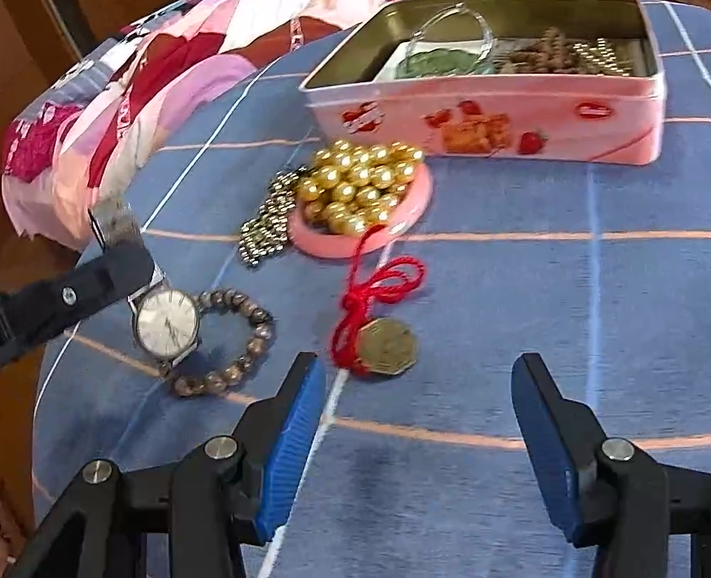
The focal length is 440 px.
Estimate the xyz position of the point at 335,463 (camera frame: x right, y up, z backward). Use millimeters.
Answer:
(-8, -61, -145)

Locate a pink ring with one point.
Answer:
[419, 203]

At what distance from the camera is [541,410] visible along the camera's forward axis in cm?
8.8

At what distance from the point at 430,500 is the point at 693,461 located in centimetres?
8.4

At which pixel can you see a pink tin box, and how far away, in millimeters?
(483, 114), 194 millimeters

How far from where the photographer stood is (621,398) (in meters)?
0.12

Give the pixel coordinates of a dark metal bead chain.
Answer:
(265, 224)

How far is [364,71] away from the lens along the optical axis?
28.9 cm

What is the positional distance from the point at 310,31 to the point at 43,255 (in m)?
1.73

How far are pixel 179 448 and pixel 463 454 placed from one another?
11.5 centimetres

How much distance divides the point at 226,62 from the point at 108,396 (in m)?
0.58

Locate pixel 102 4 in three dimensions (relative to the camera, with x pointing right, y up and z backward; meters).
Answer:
(-1.892, 1.909, -2.247)

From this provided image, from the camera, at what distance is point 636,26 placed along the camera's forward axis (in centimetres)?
21.9

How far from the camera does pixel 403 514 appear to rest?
12.6cm

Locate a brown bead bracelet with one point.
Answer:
(226, 371)

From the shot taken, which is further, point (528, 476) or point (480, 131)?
point (480, 131)

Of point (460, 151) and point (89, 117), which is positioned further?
point (89, 117)

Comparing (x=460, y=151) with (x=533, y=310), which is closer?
(x=533, y=310)

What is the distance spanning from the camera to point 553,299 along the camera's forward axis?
0.15m

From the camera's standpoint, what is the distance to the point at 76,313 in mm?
132

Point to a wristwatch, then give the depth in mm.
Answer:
(167, 323), 162 mm

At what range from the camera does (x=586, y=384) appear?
129mm
